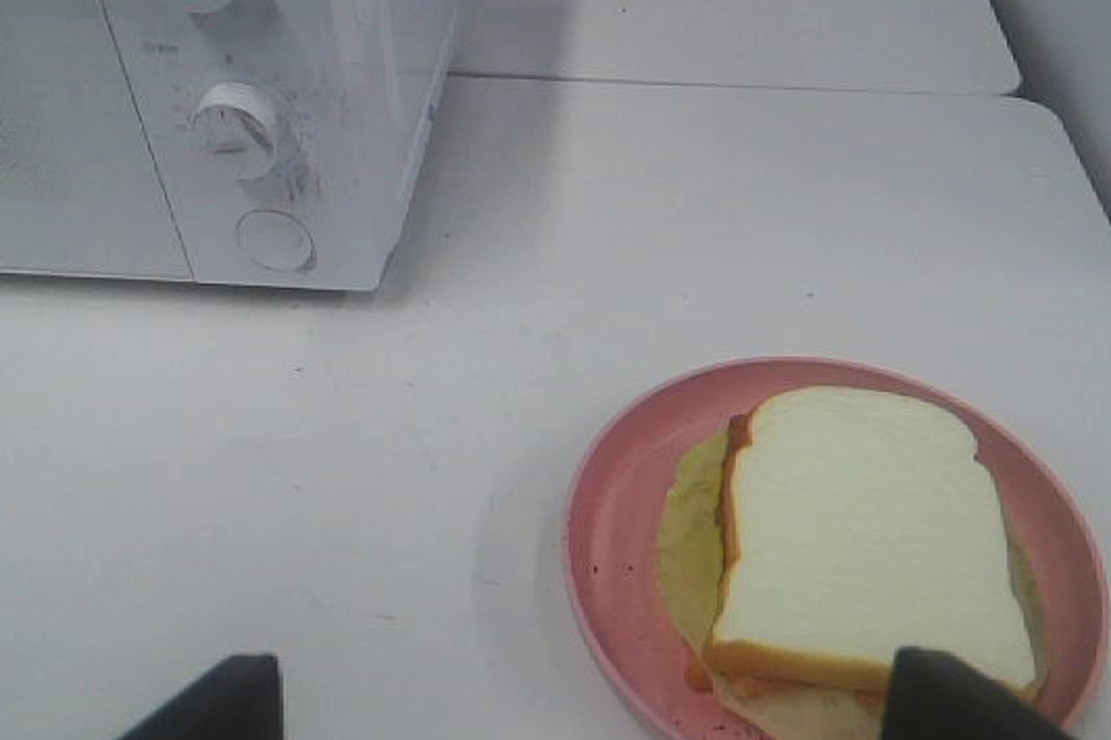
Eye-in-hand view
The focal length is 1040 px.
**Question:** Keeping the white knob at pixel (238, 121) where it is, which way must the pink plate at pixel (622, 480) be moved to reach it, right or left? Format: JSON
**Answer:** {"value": "left"}

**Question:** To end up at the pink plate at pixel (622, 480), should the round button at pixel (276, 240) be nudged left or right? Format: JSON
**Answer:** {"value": "right"}

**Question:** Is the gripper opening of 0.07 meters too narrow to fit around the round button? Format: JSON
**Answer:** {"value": false}

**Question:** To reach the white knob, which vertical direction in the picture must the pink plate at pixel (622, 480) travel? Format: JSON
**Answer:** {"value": "up"}

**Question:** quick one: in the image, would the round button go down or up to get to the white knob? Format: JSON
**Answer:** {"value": "up"}

